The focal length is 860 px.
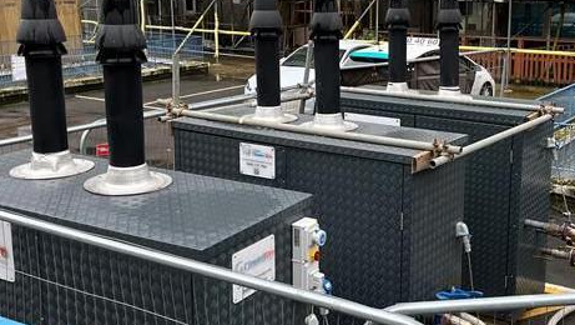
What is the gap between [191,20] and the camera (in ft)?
109

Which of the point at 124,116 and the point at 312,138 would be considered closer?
the point at 124,116

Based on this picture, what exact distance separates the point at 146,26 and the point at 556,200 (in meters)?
21.5

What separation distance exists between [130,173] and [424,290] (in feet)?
7.21

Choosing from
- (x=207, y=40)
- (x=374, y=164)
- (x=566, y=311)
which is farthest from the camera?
(x=207, y=40)

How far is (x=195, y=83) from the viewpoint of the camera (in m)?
24.5

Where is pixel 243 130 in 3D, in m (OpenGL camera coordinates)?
(-0.29, 0.21, -5.82)

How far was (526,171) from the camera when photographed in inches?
269

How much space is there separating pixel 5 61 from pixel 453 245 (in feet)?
63.7

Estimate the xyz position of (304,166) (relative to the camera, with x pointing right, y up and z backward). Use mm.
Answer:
(115, -29, -5578)

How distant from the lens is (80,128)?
676 cm

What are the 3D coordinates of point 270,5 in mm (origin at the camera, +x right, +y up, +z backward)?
(-113, 1044, -5810)

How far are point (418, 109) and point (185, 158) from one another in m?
2.08

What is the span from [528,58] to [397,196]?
18071 mm

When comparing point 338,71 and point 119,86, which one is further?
point 338,71

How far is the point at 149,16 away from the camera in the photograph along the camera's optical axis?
3337cm

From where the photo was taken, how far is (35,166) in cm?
441

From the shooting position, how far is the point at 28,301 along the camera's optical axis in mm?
3889

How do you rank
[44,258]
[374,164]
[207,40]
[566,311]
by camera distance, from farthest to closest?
1. [207,40]
2. [566,311]
3. [374,164]
4. [44,258]

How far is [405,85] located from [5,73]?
16264 mm

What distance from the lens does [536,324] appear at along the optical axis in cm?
702

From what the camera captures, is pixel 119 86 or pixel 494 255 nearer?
pixel 119 86

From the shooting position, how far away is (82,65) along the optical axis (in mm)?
23373
